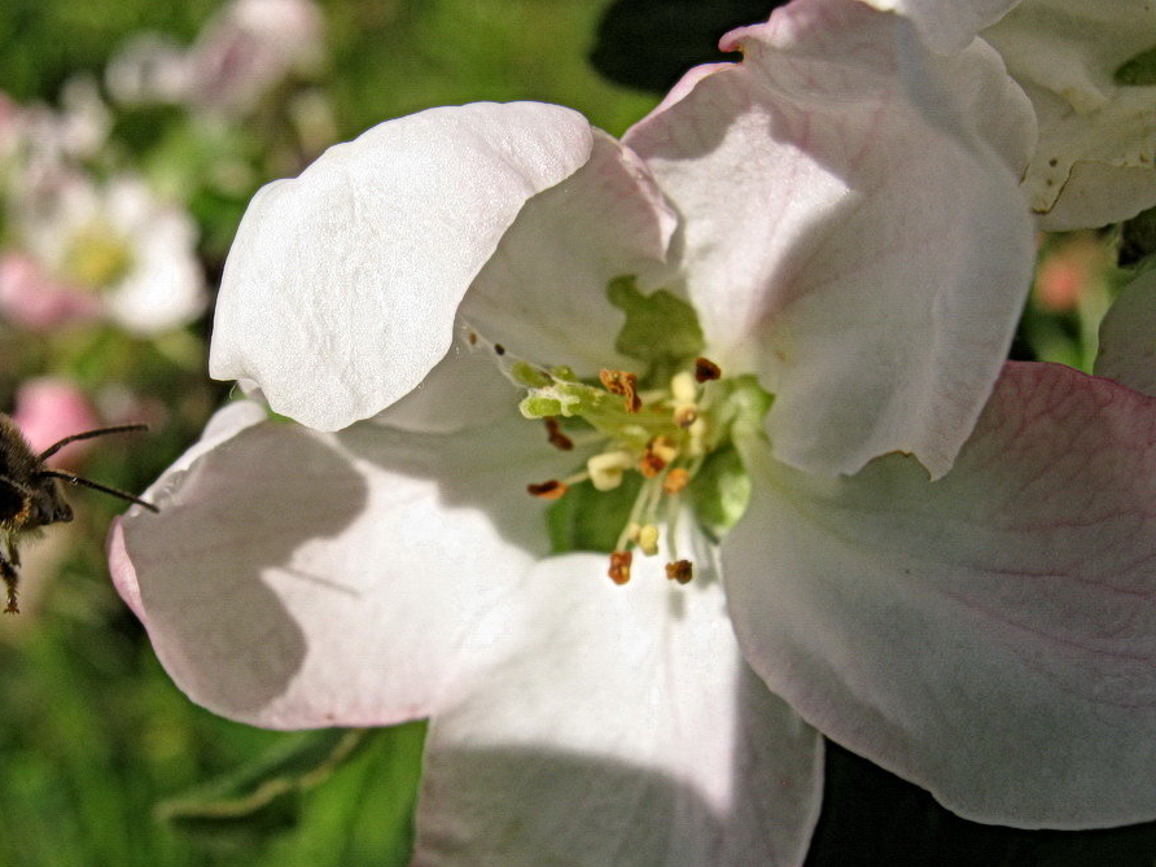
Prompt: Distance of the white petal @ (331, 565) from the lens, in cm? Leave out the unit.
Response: 6.7

